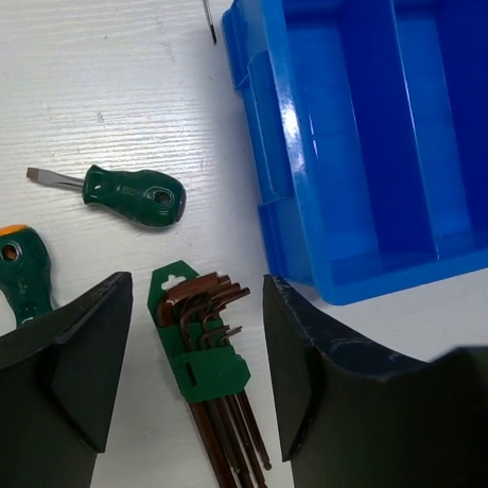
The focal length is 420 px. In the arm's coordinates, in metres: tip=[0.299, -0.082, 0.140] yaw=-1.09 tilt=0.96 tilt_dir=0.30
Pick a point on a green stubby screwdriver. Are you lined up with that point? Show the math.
Green stubby screwdriver: at (149, 196)
Where the gripper would land if lowered vertically: (158, 272)
Offset right in the image: about -0.009 m
Offset up in the image: about 0.045 m
Image right, in the arm's axes = (cos(yaw), sin(yaw)) = (cos(-1.09), sin(-1.09)) = (0.462, -0.887)
Image up, in the arm's axes = (-sin(yaw), cos(yaw)) = (0.887, 0.462)
Move = offset right * image right + offset up * image up = -0.009 * (0.462, -0.887) + 0.045 * (0.887, 0.462) = (0.036, 0.029) m
Target = tip + move = (0.299, -0.082) + (0.036, 0.029) = (0.335, -0.053) m
Length of the move = sqrt(0.036^2 + 0.029^2) = 0.046 m
Lined up (within 0.02 m)? 0.046 >= 0.02, so no
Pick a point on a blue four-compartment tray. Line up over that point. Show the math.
Blue four-compartment tray: at (401, 96)
Where the gripper would land if lowered vertically: (158, 272)
Offset right in the image: about 0.140 m
Offset up in the image: about 0.107 m
Image right, in the arm's axes = (cos(yaw), sin(yaw)) = (cos(-1.09), sin(-1.09)) = (0.462, -0.887)
Image up, in the arm's axes = (-sin(yaw), cos(yaw)) = (0.887, 0.462)
Move = offset right * image right + offset up * image up = 0.140 * (0.462, -0.887) + 0.107 * (0.887, 0.462) = (0.160, -0.075) m
Target = tip + move = (0.299, -0.082) + (0.160, -0.075) = (0.459, -0.157) m
Length of the move = sqrt(0.160^2 + (-0.075)^2) = 0.177 m
Lined up already (within 0.02 m)? 0.177 >= 0.02, so no
